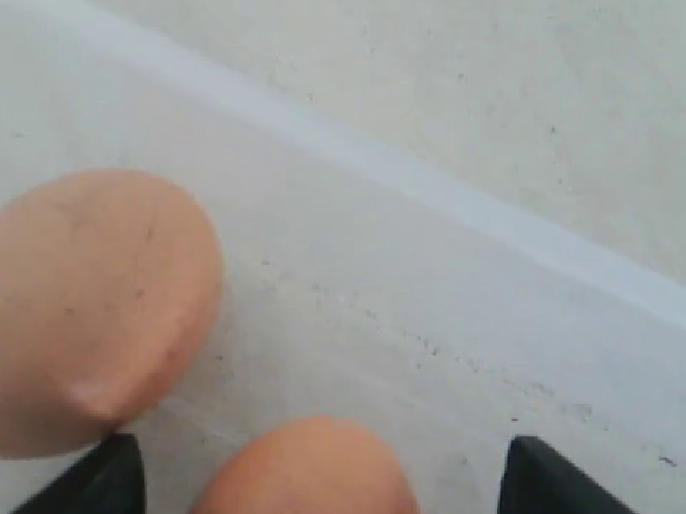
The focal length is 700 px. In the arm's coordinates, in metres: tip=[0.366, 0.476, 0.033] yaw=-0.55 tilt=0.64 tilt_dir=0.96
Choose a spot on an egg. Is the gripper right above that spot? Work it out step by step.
Egg: at (73, 305)
Going straight down, the gripper lands at: (326, 482)
Offset right in the picture ≈ -0.041 m
Offset up in the picture ≈ 0.027 m
Picture right, in the arm's axes = (cos(yaw), sin(yaw)) = (cos(-0.55), sin(-0.55)) = (0.853, -0.523)
Picture up, in the arm's axes = (-sin(yaw), cos(yaw)) = (0.523, 0.853)
Move = offset right × picture right + offset up × picture up = -0.041 × (0.853, -0.523) + 0.027 × (0.523, 0.853) = (-0.021, 0.044) m
Target = tip + move = (0.366, 0.476) + (-0.021, 0.044) = (0.345, 0.520) m
Distance to move = √((-0.021)² + 0.044²) = 0.049 m
Lined up (within 0.02 m)? 0.049 ≥ 0.02, so no
